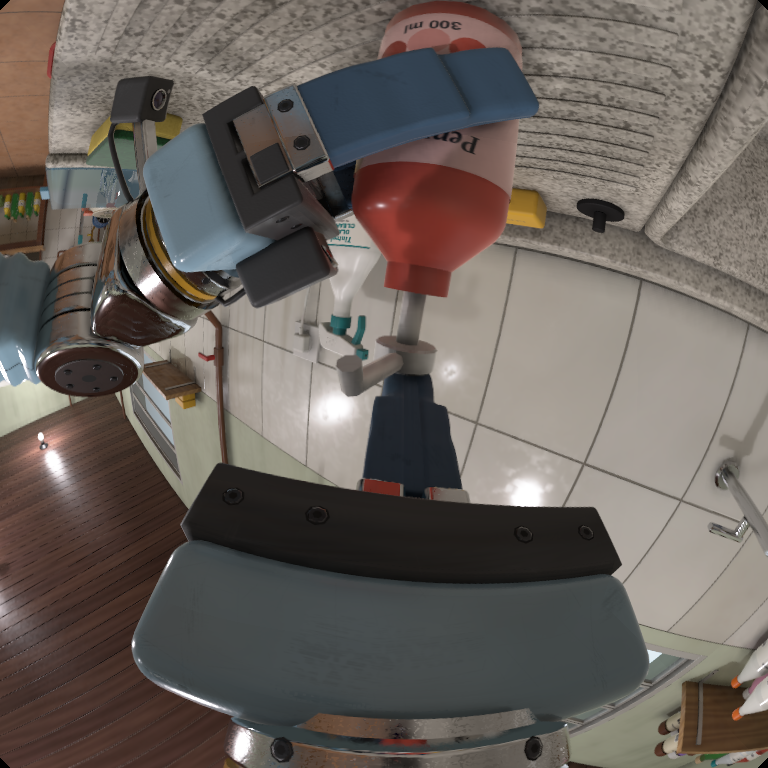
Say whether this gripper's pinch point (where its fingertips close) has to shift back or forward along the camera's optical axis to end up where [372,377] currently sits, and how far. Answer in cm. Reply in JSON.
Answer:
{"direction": "back", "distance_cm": 4.8}

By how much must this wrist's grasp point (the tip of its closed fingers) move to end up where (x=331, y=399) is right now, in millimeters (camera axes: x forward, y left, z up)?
(573, 129, -31)

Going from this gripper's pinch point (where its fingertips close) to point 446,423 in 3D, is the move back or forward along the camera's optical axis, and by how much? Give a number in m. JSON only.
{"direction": "back", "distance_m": 0.043}

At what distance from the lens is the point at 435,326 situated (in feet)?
1.795

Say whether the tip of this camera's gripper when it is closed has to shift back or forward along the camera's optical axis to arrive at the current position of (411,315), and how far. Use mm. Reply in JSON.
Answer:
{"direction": "back", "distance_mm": 20}

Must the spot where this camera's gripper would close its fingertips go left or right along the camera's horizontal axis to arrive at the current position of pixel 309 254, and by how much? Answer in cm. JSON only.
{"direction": "left", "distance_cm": 3.8}

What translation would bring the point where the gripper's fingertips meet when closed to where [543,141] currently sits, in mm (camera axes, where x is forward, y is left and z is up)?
(21, -111, 188)

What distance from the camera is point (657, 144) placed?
110 mm

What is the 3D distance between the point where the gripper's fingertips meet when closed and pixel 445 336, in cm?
40.8

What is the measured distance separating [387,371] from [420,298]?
0.037 meters

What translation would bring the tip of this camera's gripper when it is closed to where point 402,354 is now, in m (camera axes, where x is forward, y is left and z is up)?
(-0.023, 0.002, 0.016)

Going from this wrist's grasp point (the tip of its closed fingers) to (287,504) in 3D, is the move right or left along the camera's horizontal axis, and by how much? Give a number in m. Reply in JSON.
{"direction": "left", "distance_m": 0.029}

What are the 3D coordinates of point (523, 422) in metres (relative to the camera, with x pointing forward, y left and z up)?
(0.491, -0.228, -0.063)

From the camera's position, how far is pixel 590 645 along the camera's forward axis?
0.115 ft

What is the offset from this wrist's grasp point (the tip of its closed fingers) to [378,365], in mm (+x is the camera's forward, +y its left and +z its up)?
(-40, 12, 11)

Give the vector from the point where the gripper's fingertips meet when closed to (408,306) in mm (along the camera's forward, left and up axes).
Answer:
(-20, -1, 37)

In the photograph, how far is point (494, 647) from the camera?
0.121ft

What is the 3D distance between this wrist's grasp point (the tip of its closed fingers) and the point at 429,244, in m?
0.071

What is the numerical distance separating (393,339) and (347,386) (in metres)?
0.055
